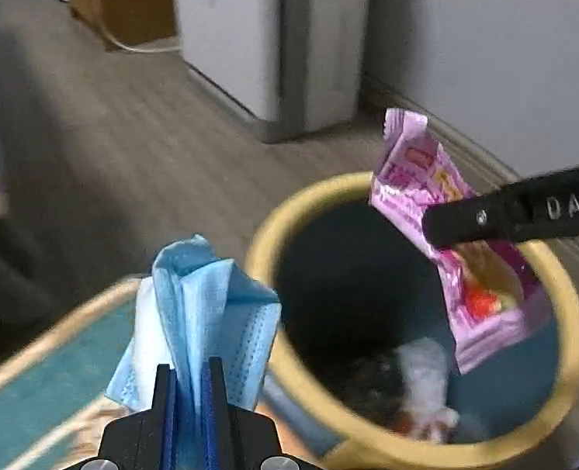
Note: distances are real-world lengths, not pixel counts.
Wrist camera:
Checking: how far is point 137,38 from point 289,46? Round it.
approximately 67 cm

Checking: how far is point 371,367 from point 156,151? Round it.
approximately 60 cm

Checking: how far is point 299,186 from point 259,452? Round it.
approximately 76 cm

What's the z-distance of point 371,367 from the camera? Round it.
approximately 48 cm

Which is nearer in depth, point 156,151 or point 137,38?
point 156,151

